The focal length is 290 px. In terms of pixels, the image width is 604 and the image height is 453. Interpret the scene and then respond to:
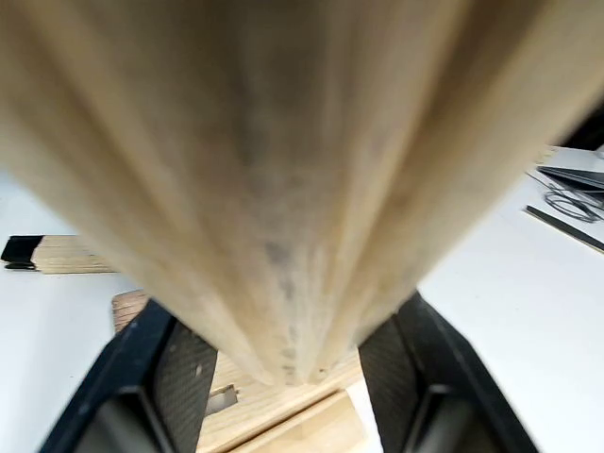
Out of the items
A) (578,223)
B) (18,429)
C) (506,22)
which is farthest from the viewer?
(578,223)

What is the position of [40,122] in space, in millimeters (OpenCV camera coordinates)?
(-39, -18, 43)

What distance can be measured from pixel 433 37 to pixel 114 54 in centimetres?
4.2

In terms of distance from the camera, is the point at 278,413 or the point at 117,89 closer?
the point at 117,89

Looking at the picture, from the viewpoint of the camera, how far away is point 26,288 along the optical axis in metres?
0.246

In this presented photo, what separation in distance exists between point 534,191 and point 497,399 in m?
0.762

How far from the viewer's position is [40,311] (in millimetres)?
234

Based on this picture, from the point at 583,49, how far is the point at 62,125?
7.7 centimetres

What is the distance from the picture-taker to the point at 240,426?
0.591ft

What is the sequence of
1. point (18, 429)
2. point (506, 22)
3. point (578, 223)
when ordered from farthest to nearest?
point (578, 223) → point (18, 429) → point (506, 22)

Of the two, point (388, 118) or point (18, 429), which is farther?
point (18, 429)

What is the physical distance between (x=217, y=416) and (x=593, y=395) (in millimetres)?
362

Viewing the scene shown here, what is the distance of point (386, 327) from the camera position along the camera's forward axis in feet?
0.224

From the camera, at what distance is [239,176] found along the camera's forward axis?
45 mm

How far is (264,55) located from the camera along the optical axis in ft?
0.120

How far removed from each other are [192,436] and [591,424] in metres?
0.371

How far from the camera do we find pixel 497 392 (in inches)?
2.17

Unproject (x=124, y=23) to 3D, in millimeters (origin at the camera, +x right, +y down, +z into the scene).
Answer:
(-22, -28, 37)

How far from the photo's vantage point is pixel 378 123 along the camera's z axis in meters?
0.042

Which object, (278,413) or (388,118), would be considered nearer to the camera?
(388,118)

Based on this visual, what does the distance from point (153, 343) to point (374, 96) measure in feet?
0.204

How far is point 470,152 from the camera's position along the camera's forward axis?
0.046 m

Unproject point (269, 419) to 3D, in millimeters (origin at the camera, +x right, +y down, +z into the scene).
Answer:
(-17, 115, 186)
